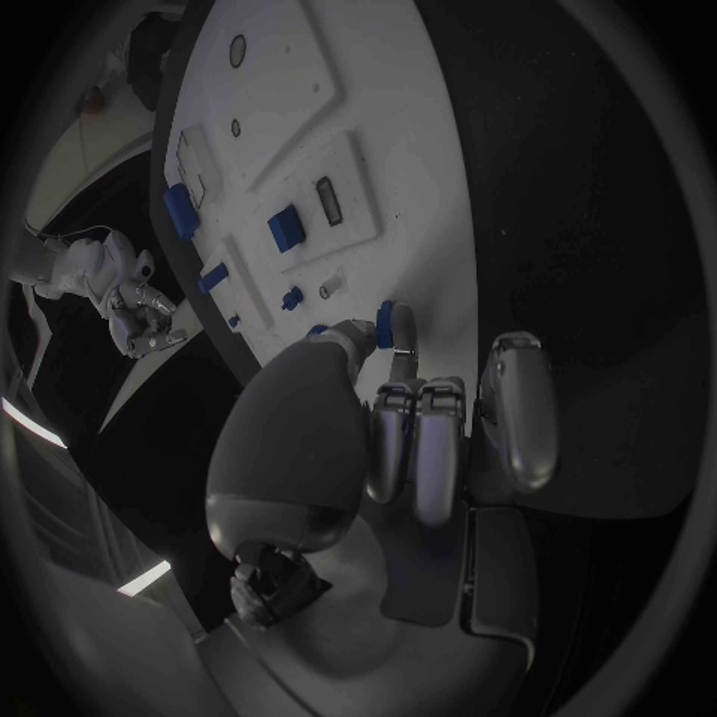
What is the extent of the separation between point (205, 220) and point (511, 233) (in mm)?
327

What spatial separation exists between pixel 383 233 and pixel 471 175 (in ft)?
0.190

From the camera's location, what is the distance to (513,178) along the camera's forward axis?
6.5 cm

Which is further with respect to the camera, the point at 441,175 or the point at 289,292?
the point at 289,292

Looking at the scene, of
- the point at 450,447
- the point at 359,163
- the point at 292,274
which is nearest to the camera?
the point at 450,447

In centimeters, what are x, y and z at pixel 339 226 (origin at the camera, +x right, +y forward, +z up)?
(-1.5, 11.6, 6.7)

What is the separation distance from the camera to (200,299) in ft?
1.331

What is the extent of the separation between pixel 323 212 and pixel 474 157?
0.300 feet

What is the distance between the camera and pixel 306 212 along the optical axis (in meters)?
0.121

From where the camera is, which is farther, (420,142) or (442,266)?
(442,266)

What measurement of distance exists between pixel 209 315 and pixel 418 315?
0.531 meters

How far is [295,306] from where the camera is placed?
18.5cm

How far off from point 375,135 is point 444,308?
9.2cm

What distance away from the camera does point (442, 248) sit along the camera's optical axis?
3.99 inches

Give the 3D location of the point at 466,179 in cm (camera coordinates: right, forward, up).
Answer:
(5.0, 7.5, 7.0)

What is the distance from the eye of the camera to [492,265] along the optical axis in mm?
95

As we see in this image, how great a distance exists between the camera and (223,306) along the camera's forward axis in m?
0.284

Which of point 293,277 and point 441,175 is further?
point 293,277

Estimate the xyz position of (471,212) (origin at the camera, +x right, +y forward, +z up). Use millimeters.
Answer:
(55, 83, 60)

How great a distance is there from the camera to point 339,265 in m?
0.146

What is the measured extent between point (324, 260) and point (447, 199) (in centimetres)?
9.7

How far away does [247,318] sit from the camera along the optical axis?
258 mm

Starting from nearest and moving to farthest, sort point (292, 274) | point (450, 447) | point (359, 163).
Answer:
1. point (450, 447)
2. point (359, 163)
3. point (292, 274)
